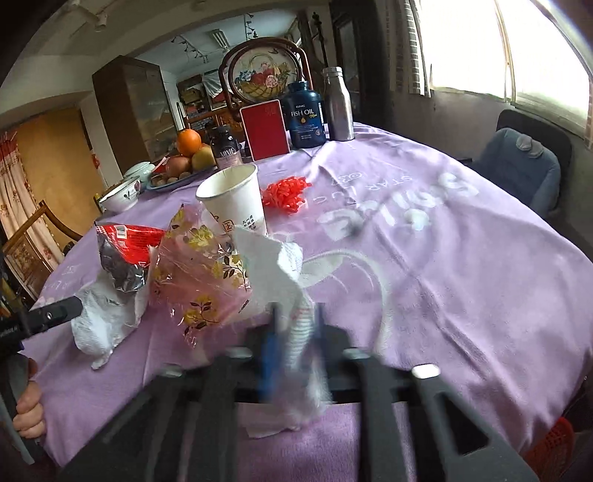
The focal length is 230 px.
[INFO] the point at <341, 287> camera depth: 18.2 cm.
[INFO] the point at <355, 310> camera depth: 16.2 cm.
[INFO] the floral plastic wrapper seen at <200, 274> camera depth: 16.3 cm.
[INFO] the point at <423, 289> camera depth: 16.1 cm.
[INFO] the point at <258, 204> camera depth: 21.2 cm.
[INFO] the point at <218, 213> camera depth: 18.4 cm.
